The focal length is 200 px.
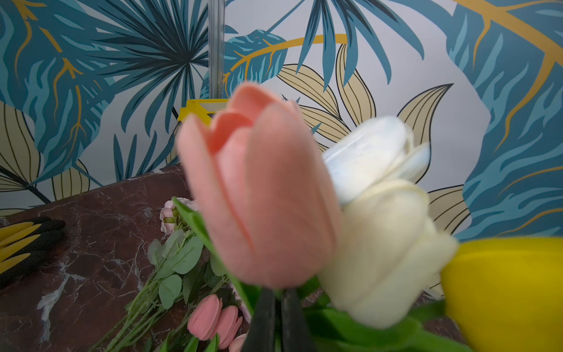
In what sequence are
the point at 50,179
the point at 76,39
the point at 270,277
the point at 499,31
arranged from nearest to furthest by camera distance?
1. the point at 270,277
2. the point at 499,31
3. the point at 76,39
4. the point at 50,179

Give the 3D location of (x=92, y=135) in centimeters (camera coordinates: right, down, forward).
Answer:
(-44.2, -8.5, 47.3)

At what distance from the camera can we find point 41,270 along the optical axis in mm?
309

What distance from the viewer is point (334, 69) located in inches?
16.84

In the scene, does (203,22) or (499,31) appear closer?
(499,31)

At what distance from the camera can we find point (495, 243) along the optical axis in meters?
0.07

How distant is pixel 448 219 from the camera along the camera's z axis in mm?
377

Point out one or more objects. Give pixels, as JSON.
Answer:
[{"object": "pink tulip", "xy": [262, 189]}, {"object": "yellow tulip", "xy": [502, 289]}]

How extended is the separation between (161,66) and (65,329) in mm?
527

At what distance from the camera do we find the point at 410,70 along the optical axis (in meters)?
0.35

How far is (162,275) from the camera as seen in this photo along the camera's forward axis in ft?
0.82

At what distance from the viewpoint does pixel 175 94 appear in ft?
1.92

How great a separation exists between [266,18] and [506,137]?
1.713 feet

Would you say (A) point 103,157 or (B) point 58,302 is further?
(A) point 103,157

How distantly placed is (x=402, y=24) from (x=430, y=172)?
250 mm

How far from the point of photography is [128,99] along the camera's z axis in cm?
49.8

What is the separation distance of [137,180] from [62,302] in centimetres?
28.4

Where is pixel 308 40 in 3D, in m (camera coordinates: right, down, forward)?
(0.071, -0.277, 0.443)
